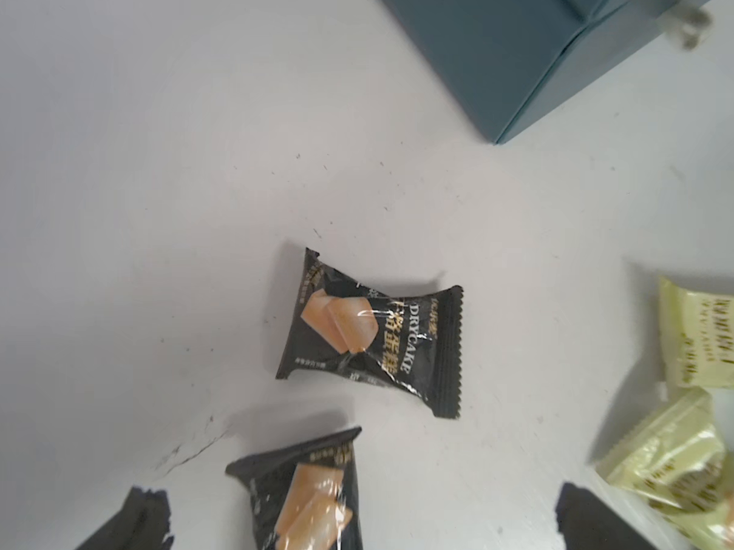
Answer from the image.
Looking down the gripper's axis, the fingertips are behind the black packet seen at 402,332 by 9 cm.
Aligning the TCP with the yellow packet seen at 669,461 requires a shift to the right.
Taken left-right from the claw, the black packet seen at 402,332 is located 3 cm to the right.
